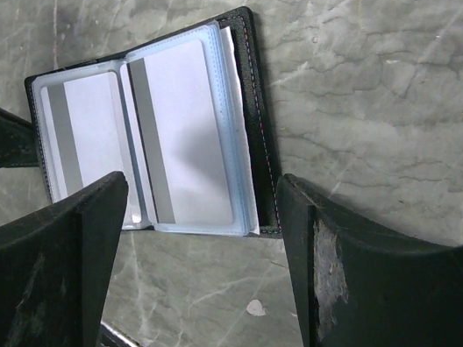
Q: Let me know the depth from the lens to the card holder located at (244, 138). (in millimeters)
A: The estimated depth of the card holder located at (244, 138) from the camera is 151 mm.
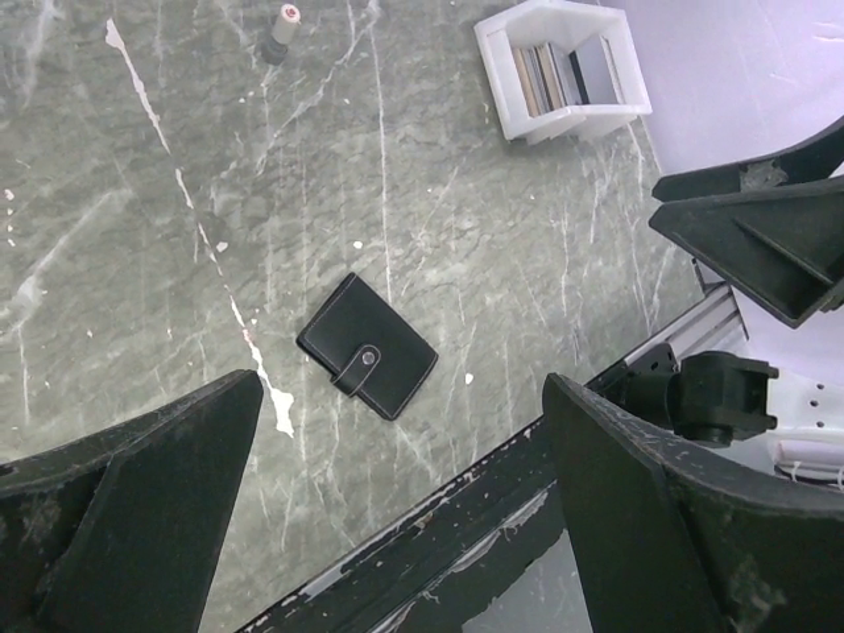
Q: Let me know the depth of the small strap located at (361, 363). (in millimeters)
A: The estimated depth of the small strap located at (361, 363) from the camera is 406 mm.
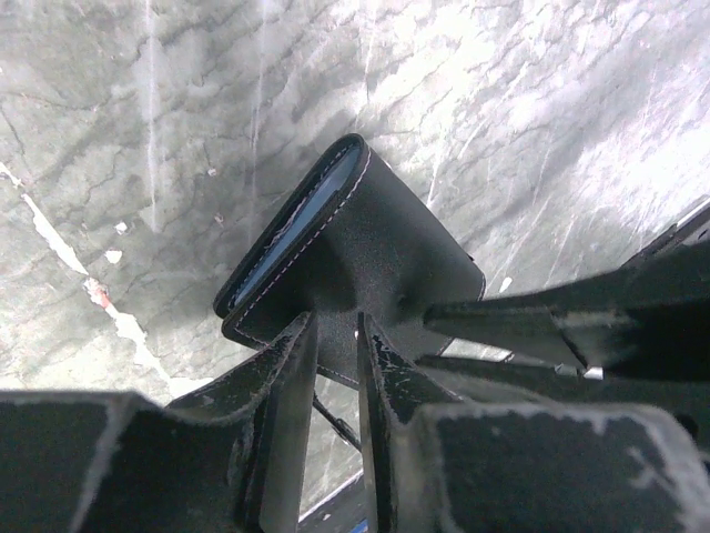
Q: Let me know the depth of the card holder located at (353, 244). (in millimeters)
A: The estimated depth of the card holder located at (353, 244) from the camera is 141 mm.
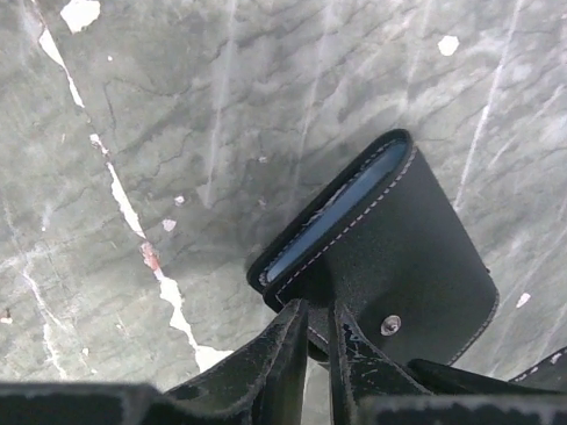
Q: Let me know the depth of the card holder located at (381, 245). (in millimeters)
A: The estimated depth of the card holder located at (381, 245) from the camera is 158 mm.
